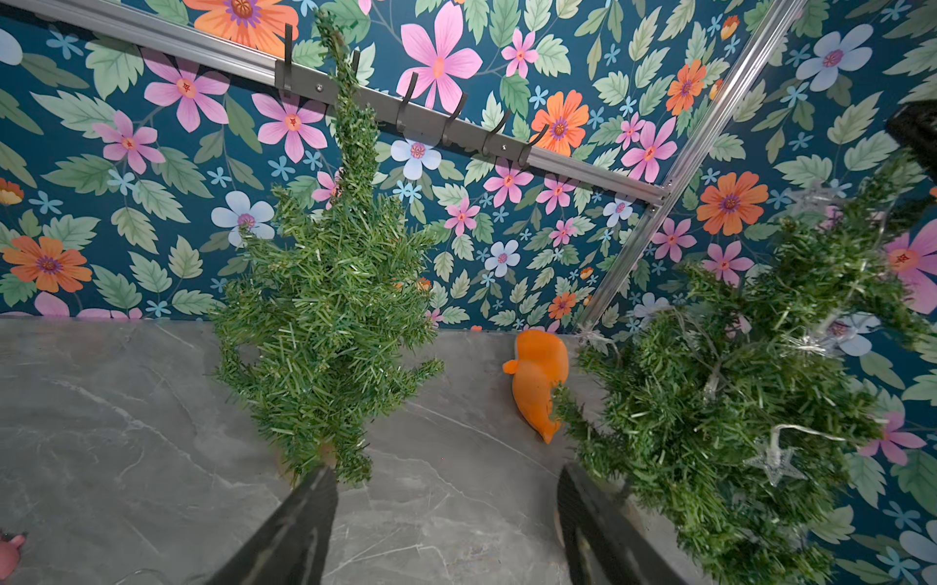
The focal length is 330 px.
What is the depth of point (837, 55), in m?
0.54
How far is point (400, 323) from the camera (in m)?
0.30
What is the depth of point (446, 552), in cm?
41.0
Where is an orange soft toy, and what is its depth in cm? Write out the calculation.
Location: (538, 368)
Endpoints: (528, 422), (541, 331)
Apparent size = √((541 - 528)² + (422 - 331)²) = 92 px
Real size ≈ 18.0 cm
Distance from the camera = focal length · real size / apparent size = 330 · 18.0 / 92 = 64.6 cm
